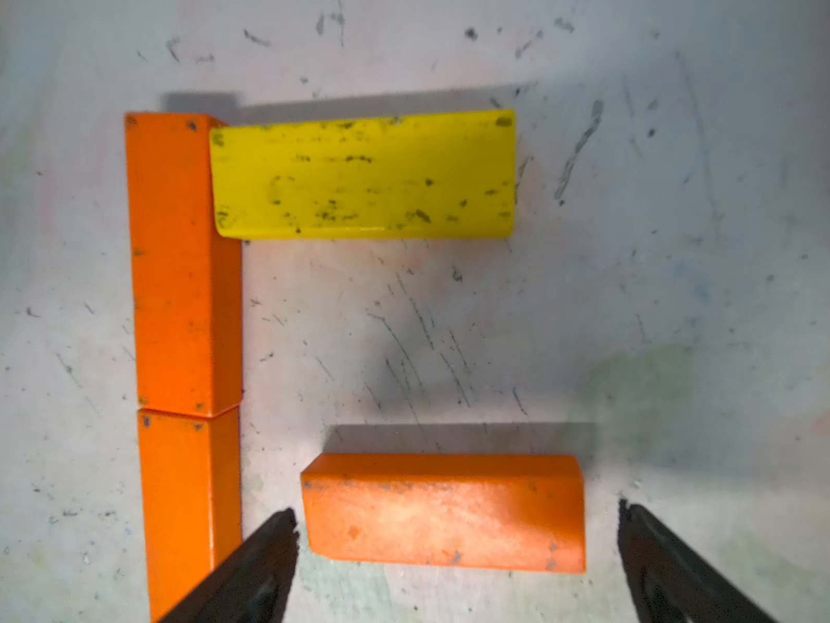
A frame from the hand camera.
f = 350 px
Question: Compute the lateral displacement of the orange bar at <191, 463> from the center of the fingertips.
Options: right 9.0 cm | left 9.0 cm
Answer: left 9.0 cm

Question: For a straight-on approach to the yellow block at <388, 176>, what lateral and vertical repositioning does the gripper need first?
Options: left 1.8 cm, up 7.8 cm | left 1.8 cm, down 7.8 cm
Answer: left 1.8 cm, up 7.8 cm

Question: Let me know the depth of the yellow block at <388, 176>.
Options: 16.6 cm | 9.8 cm | 5.8 cm
Answer: 9.8 cm

Question: Camera distance of the orange bar at <191, 463>?
Options: 6.9 cm | 21.0 cm | 12.0 cm
Answer: 12.0 cm

Question: How far off is the orange block at <415, 509> from the hand's fingertips?
Options: 1.8 cm | 3.2 cm
Answer: 1.8 cm

